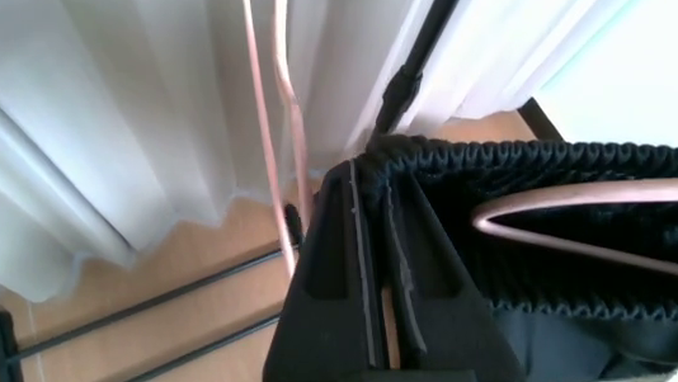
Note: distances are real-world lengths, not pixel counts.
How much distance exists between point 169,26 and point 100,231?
56.6cm

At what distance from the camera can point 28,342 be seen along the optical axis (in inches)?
40.84

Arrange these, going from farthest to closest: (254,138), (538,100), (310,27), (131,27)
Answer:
(538,100) → (254,138) → (310,27) → (131,27)

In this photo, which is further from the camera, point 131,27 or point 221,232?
point 221,232

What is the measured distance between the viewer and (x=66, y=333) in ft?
3.468

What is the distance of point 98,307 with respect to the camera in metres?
1.099

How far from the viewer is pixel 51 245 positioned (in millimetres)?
991

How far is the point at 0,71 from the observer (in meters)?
0.528

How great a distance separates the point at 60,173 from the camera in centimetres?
75.4

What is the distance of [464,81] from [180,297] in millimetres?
1014

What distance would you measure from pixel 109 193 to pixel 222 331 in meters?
0.482

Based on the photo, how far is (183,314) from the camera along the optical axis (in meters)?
1.129

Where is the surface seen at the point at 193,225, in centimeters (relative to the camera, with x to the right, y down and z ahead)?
(-44.1, 10.5, 125.4)

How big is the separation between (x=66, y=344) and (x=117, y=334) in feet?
0.400

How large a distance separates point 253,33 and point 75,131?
34.8cm

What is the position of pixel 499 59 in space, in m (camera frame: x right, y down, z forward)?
(0.454, -0.372, 1.170)

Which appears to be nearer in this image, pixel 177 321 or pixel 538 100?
pixel 177 321

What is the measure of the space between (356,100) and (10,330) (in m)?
1.049

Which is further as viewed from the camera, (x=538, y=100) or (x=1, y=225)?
(x=538, y=100)

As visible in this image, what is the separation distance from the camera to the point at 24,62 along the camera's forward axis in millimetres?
546

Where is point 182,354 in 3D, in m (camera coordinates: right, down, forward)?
(-0.412, 0.432, 1.079)

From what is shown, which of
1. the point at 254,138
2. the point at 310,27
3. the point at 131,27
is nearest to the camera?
the point at 131,27

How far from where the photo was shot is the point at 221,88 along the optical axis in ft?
2.843
